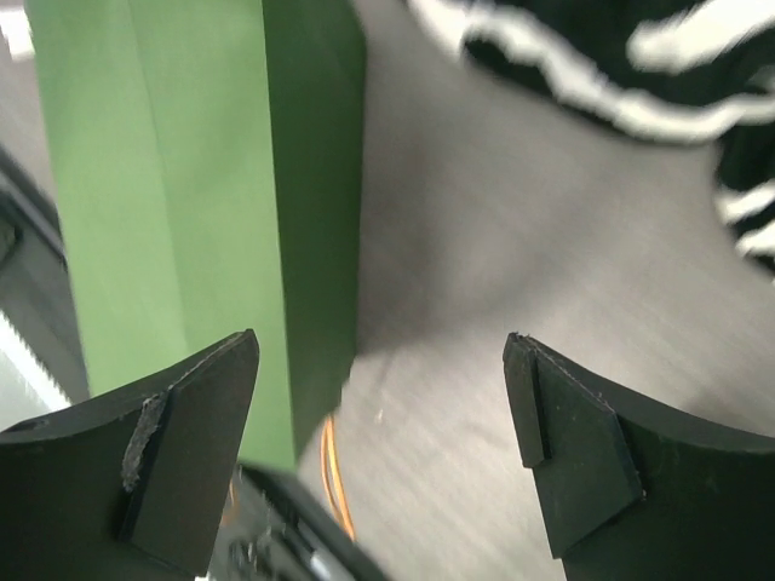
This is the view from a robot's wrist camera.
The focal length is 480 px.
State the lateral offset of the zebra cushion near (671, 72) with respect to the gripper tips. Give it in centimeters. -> 15.3 centimeters to the right
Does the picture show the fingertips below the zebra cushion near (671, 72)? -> yes
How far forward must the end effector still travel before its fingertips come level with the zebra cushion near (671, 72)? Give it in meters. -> 0.169 meters
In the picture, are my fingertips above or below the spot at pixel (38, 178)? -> below
